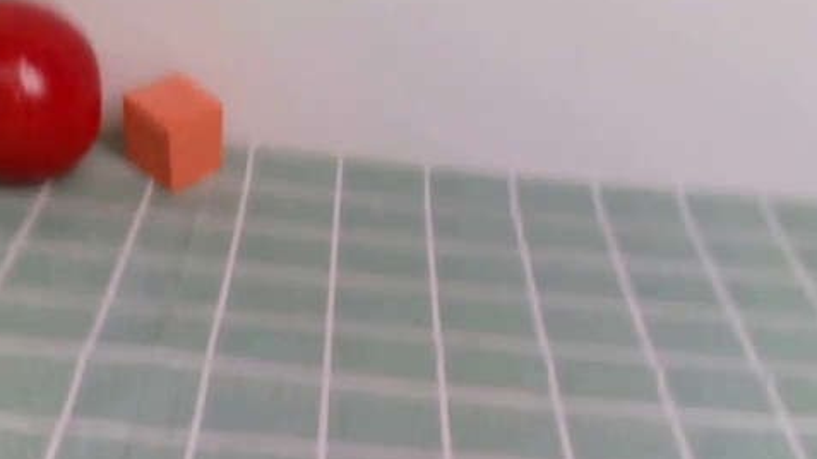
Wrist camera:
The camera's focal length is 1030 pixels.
<question>Which is the wider of the two in real life, the apple or the orange block at (172, 119)?</question>
<answer>The apple.</answer>
<question>Which direction, right or left, would a robot push the apple to get it to the orange block at (172, 119)?</question>
<answer>Right.</answer>
